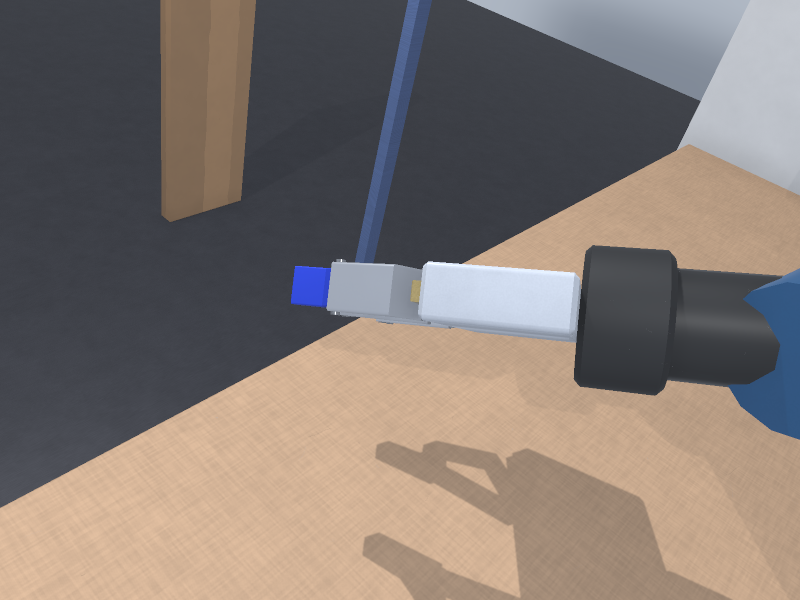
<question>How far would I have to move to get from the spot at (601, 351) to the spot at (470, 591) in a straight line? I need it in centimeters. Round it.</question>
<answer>15 centimetres</answer>
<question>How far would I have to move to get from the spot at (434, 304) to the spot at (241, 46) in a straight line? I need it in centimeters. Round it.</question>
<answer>186 centimetres</answer>
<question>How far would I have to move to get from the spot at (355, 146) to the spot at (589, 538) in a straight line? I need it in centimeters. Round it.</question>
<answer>251 centimetres</answer>
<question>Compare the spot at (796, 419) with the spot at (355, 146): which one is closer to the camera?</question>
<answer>the spot at (796, 419)</answer>
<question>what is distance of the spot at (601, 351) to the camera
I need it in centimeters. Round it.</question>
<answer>30 centimetres</answer>
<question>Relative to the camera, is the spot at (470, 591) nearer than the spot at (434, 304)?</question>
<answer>no</answer>
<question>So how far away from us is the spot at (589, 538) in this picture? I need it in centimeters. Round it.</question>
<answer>40 centimetres</answer>
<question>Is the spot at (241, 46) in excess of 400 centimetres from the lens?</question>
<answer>no</answer>
